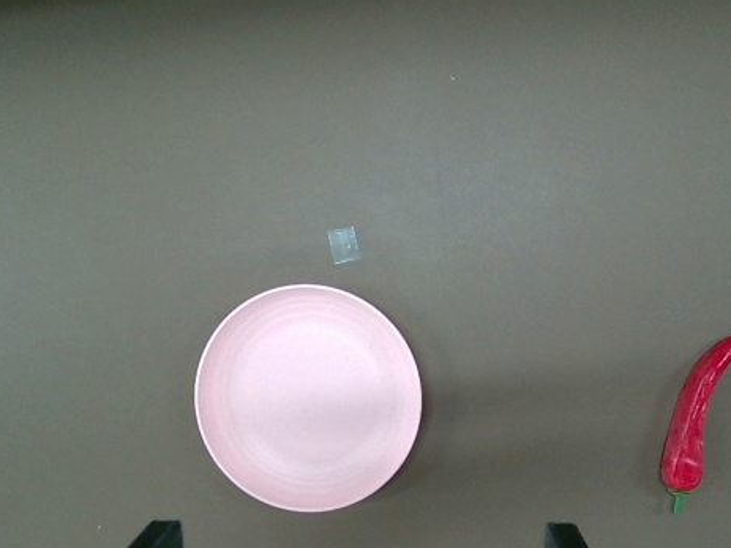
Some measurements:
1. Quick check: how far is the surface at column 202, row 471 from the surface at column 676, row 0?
about 591 mm
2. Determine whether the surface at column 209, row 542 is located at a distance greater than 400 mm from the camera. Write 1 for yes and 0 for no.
1
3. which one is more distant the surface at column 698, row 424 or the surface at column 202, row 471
the surface at column 202, row 471
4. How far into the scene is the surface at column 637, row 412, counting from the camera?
about 515 mm
